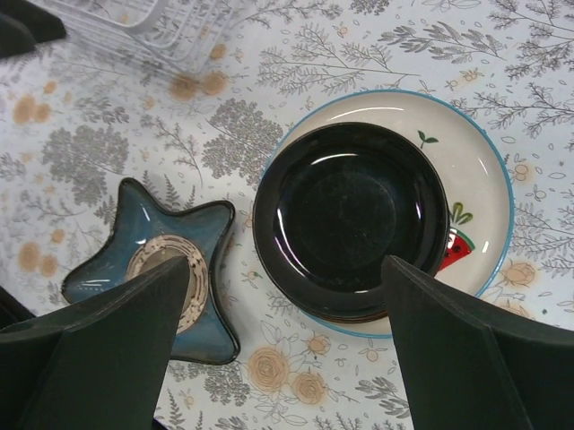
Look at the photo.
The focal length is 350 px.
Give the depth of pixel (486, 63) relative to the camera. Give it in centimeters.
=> 30.3
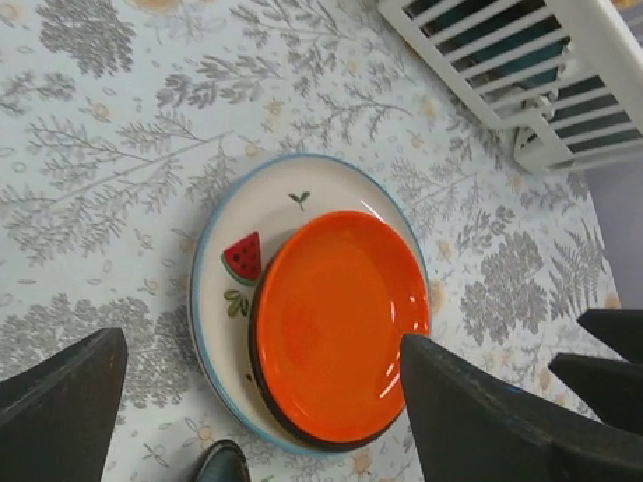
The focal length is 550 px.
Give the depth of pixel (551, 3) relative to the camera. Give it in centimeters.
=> 41.6
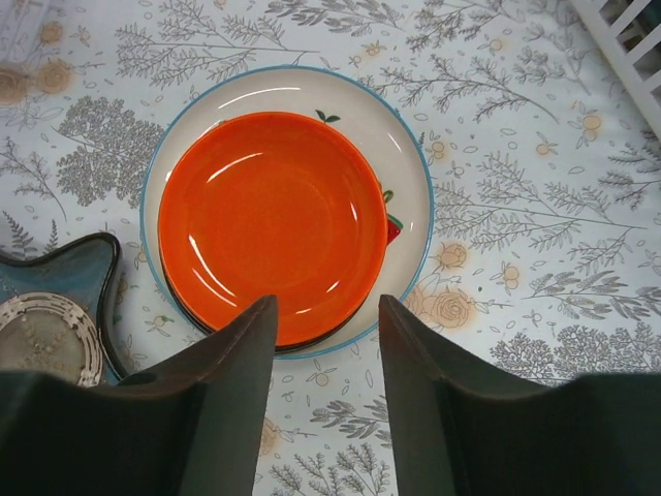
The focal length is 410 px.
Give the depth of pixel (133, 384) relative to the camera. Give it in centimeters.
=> 7.0
